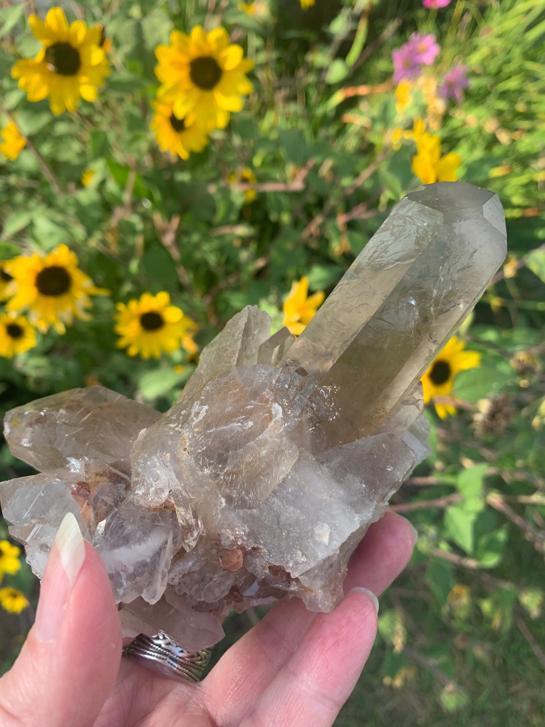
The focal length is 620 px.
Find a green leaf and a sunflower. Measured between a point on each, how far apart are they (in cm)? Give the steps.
Green leaf: at (482, 380), depth ≈ 42.8 cm
Sunflower: at (62, 62), depth ≈ 38.8 cm
Gap across the image ≈ 34.3 cm
Depth gap = 42.8 − 38.8 = 4.0 cm
Total distance = √(gap across the image² + depth gap²) = √(34.3² + 4.0²) = 34.5 cm
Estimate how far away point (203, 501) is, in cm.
28.0
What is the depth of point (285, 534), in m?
0.283
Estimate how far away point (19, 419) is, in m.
0.302
